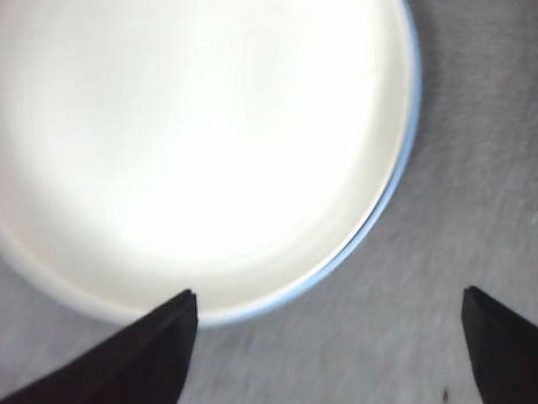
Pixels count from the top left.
left/right + up/down from the gripper axis to the white plate near (184, 103)
[cm]
Shift it 7.2 centimetres left and 1.7 centimetres up.

Is the blue plate near (409, 138) left or right of the robot hand?
My answer: right.

What forward distance along the approach axis separates the fingertips from the blue plate near (409, 138) (cm)?
The blue plate near (409, 138) is 11.0 centimetres ahead.

Going 30 centimetres along the direction the fingers point: short of the white plate near (184, 103) still? Yes or no?
no

